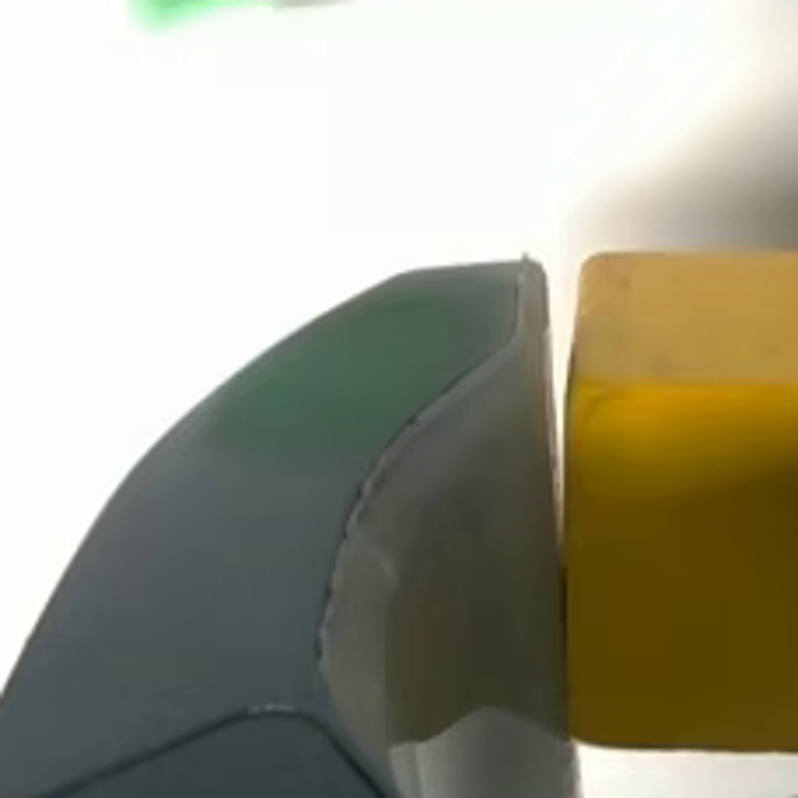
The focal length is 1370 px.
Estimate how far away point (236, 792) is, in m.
0.071
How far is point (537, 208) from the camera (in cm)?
22.3
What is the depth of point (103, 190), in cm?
22.8
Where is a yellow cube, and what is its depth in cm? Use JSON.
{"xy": [775, 407], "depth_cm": 10.9}
